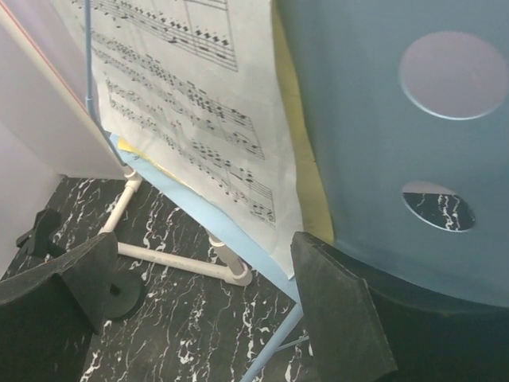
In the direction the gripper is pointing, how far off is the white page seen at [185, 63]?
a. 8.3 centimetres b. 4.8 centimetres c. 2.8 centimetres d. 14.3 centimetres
b. 4.8 centimetres
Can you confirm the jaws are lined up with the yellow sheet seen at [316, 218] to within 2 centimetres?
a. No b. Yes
a. No
